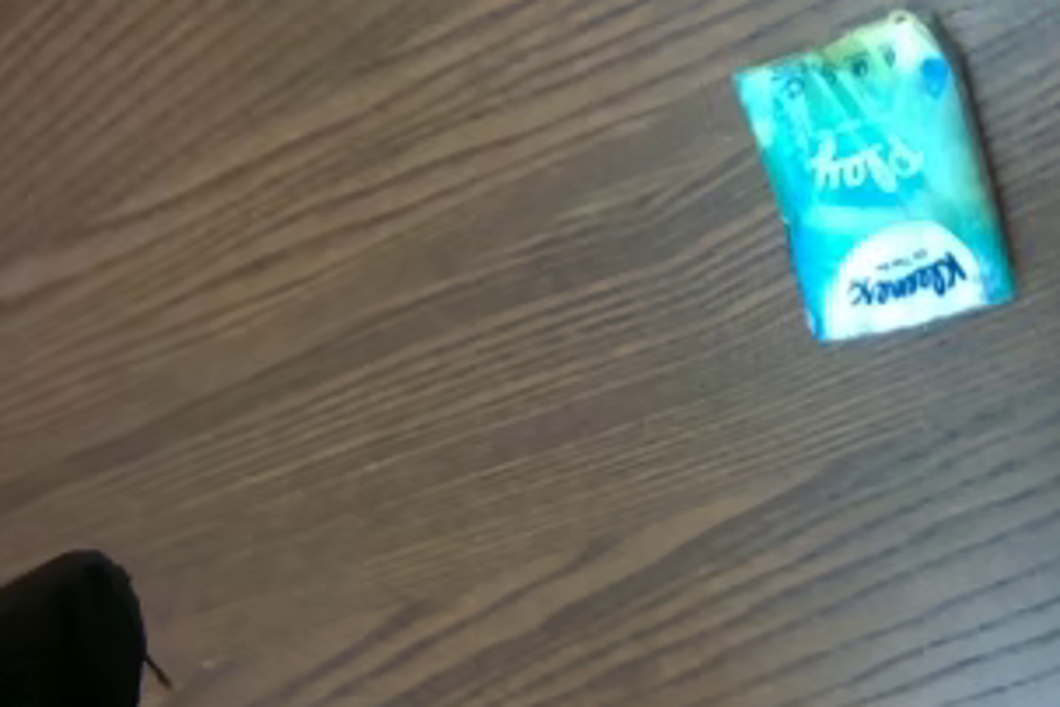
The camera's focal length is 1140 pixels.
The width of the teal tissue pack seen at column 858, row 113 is 0.049 m.
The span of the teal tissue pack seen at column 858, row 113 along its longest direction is 0.072 m.
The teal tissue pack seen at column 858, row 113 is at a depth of 0.270 m.
